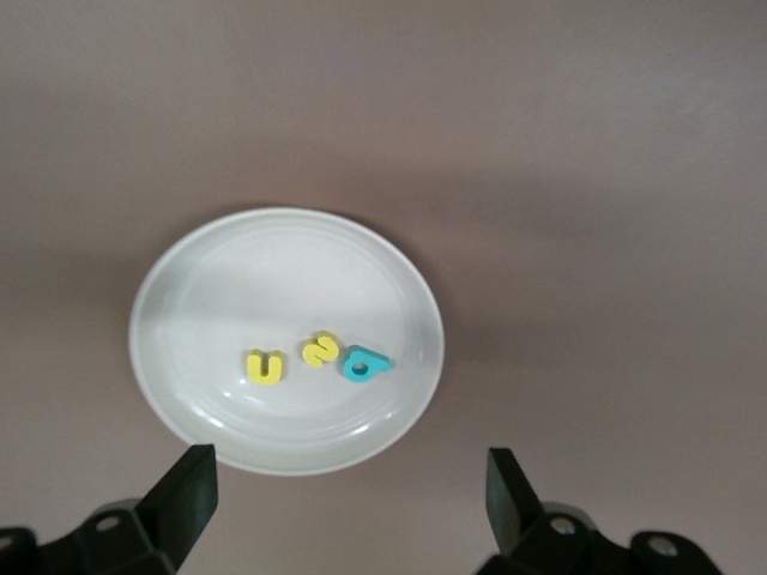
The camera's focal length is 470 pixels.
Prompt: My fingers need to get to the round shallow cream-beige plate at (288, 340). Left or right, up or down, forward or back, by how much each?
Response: 5.5 centimetres left, 0.6 centimetres up, 15.7 centimetres forward

